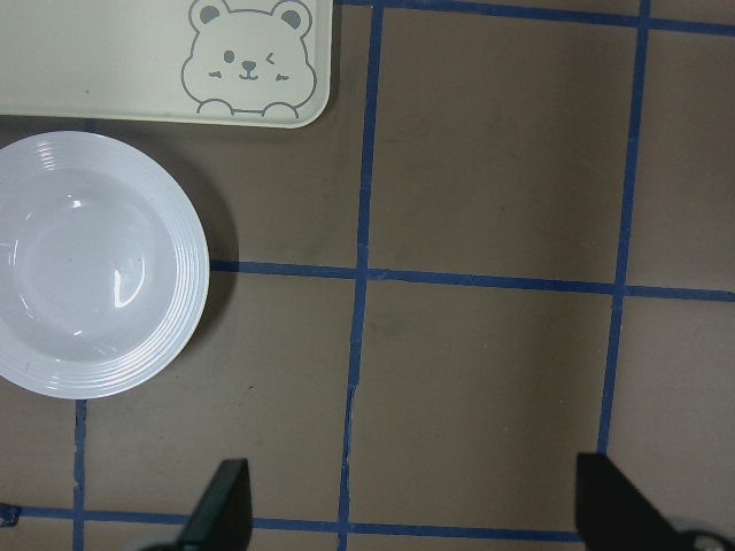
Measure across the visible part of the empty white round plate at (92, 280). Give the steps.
Physical size ≈ 22.2 cm
Edges: (105, 137), (105, 396)
Size in pixels = 396 − 137 = 259 px
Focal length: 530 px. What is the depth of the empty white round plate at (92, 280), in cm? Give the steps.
Depth = focal length × physical size / size in pixels = 530 × 22.2 / 259 = 45.4 cm
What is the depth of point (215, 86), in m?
0.46
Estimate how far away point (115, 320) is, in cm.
47.3
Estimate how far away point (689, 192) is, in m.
0.49
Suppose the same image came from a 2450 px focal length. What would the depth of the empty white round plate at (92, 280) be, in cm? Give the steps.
Depth = focal length × physical size / size in pixels = 2450 × 22.2 / 259 = 210.0 cm
